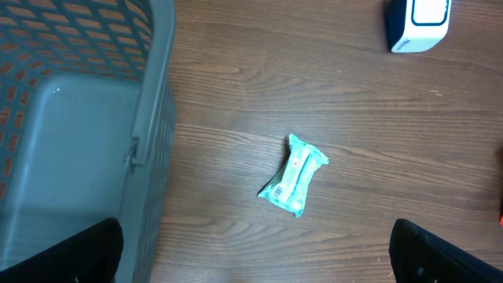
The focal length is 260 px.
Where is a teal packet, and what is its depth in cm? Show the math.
Pixel: (285, 189)
Edges: (278, 206), (311, 144)
Size in pixels = √((311 - 278)² + (206 - 144)²) = 70 px
Real size ≈ 12.3 cm
Distance = focal length × real size / size in pixels = 260 × 12.3 / 70 = 45.7 cm
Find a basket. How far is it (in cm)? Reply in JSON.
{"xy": [88, 114], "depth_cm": 44.7}
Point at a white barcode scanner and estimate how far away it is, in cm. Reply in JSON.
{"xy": [416, 16], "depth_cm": 46.7}
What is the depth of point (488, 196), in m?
0.51
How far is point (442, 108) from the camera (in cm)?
52.4
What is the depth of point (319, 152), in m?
0.45
